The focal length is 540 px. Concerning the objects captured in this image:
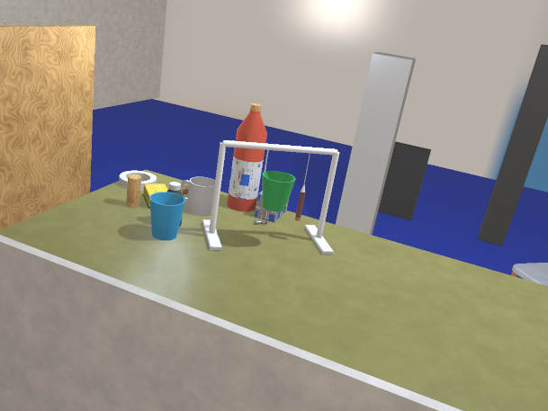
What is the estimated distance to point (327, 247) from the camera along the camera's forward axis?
4.670 ft

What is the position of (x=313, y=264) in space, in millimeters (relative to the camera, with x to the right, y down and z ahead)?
(98, 147, 1346)

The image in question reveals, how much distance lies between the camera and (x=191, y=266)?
4.056 feet

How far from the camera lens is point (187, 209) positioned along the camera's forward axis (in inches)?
60.00

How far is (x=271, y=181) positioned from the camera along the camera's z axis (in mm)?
1313

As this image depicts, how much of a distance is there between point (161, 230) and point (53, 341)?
0.39 m

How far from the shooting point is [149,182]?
162.7 cm

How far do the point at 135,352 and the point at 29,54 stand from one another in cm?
98.3

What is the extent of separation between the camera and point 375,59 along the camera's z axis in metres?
2.77

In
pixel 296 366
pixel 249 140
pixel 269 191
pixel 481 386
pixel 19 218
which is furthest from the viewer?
pixel 19 218

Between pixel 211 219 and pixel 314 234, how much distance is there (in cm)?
29.6

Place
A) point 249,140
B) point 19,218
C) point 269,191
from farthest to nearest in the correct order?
1. point 19,218
2. point 249,140
3. point 269,191

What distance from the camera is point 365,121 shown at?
9.445ft

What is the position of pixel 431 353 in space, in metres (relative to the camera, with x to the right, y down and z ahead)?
(0.306, 0.290, 1.076)

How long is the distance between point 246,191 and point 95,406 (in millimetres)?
737

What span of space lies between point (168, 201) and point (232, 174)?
26.1 cm

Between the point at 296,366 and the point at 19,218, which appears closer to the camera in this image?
the point at 296,366

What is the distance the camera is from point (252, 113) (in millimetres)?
1510

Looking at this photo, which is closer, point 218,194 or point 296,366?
point 296,366

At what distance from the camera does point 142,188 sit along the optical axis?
161.3 centimetres

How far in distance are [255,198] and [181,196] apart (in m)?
0.30

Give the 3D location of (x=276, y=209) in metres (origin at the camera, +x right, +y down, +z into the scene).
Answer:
(0.007, 0.011, 1.349)
